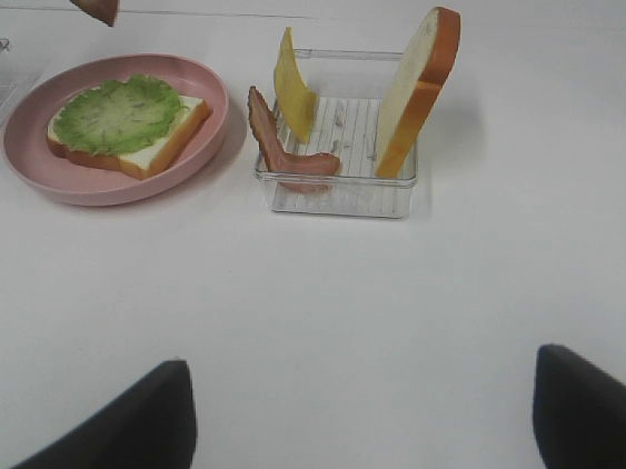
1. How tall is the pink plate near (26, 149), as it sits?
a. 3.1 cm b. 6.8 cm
a.
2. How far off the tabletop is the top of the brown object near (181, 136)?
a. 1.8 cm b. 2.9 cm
a.
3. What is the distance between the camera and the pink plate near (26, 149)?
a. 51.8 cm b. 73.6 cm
a.
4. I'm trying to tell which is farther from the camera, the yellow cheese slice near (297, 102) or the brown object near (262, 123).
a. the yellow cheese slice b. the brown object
a.
